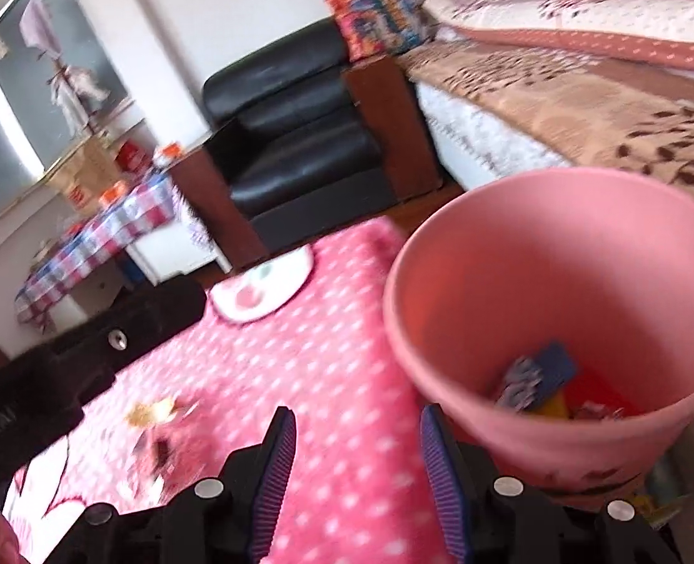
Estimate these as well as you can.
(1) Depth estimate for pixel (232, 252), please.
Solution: 151.3cm
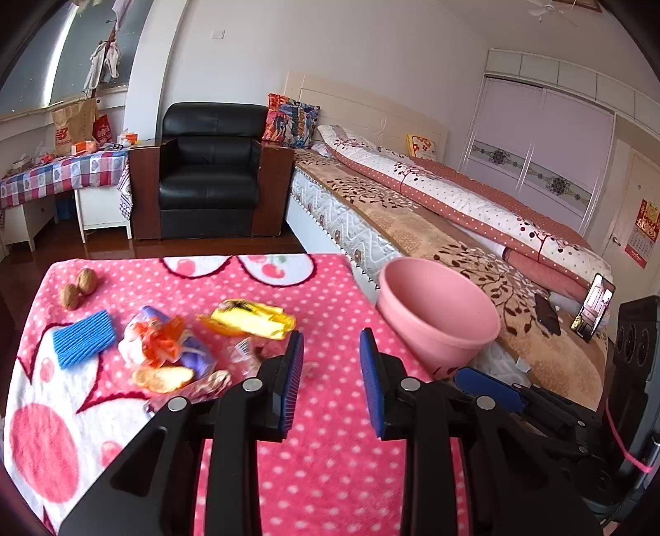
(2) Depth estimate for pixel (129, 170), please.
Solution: 89.9cm
